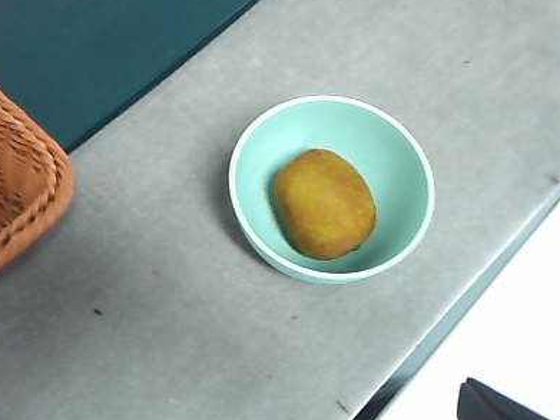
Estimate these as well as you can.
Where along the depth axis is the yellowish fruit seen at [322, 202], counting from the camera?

388 mm

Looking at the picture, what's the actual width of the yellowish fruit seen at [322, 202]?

57 mm

